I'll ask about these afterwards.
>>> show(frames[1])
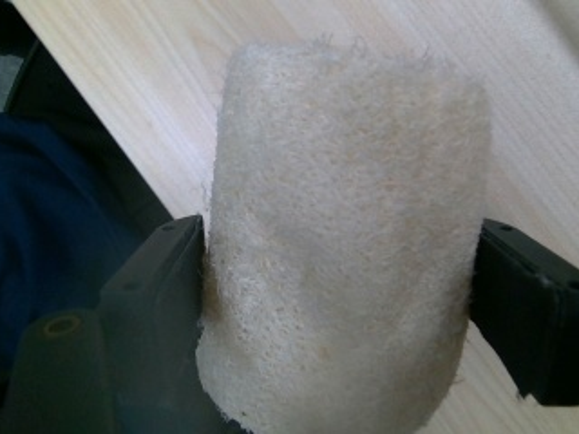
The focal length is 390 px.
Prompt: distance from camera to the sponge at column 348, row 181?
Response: About 0.069 m.

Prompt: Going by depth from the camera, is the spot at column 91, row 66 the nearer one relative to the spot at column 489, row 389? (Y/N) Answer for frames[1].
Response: N.

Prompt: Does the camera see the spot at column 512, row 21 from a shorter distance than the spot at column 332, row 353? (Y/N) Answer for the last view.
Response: N.

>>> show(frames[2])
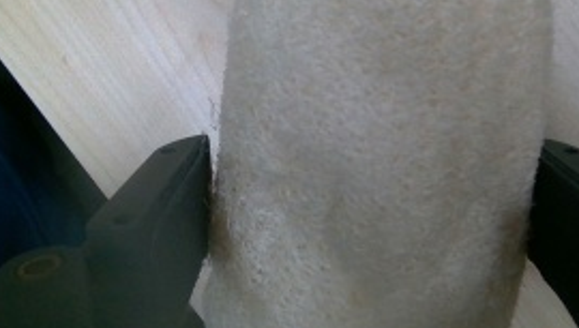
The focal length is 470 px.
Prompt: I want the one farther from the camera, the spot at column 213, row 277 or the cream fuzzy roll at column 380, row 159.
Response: The spot at column 213, row 277.

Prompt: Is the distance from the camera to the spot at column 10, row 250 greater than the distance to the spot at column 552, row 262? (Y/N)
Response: Y.

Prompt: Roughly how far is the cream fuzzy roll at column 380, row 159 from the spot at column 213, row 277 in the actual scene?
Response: About 0.042 m.

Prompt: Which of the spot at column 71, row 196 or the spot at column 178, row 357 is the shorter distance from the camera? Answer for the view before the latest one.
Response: The spot at column 178, row 357.

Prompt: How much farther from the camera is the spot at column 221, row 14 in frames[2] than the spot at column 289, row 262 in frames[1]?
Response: 0.062 m.

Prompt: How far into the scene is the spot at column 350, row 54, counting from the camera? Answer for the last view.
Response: About 0.068 m.

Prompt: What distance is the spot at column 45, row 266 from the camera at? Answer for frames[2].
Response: About 0.067 m.

